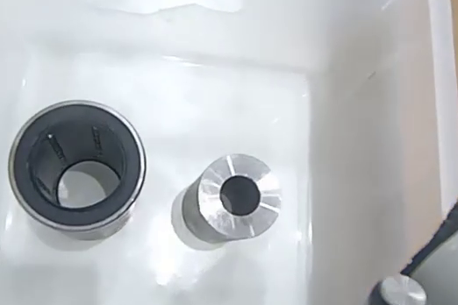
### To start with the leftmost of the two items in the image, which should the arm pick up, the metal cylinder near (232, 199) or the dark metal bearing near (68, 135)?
the dark metal bearing

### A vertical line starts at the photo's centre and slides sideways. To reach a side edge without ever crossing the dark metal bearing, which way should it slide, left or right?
right

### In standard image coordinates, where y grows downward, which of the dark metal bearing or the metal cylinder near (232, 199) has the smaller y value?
the dark metal bearing

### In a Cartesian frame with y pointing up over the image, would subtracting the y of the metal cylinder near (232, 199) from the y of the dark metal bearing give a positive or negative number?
positive

